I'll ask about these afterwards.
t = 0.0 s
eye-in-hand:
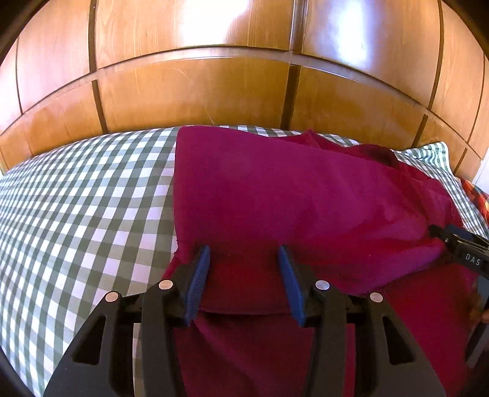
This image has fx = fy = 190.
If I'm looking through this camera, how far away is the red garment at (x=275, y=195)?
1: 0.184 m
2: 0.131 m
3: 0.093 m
2: 0.131 m
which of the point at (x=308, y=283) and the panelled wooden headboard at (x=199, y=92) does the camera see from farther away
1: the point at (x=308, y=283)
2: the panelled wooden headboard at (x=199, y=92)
2: the panelled wooden headboard at (x=199, y=92)
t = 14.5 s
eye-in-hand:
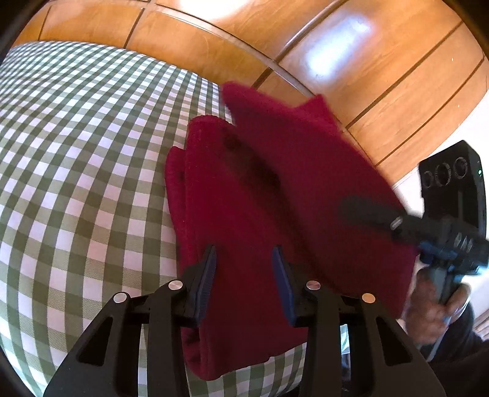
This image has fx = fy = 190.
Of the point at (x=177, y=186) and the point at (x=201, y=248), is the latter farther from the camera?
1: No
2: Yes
1: No
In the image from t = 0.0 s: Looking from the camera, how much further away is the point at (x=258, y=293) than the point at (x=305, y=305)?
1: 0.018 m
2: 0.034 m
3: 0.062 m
2: 0.034 m
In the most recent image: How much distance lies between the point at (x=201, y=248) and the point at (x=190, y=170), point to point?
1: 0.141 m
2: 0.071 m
2: 0.071 m
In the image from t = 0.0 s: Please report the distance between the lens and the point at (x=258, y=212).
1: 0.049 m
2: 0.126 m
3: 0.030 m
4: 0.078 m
2: 0.126 m
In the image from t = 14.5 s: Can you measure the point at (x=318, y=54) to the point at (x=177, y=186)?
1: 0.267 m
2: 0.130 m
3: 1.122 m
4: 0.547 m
4: 0.547 m
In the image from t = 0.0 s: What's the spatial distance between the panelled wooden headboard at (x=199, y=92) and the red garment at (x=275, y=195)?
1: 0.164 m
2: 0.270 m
2: 0.270 m
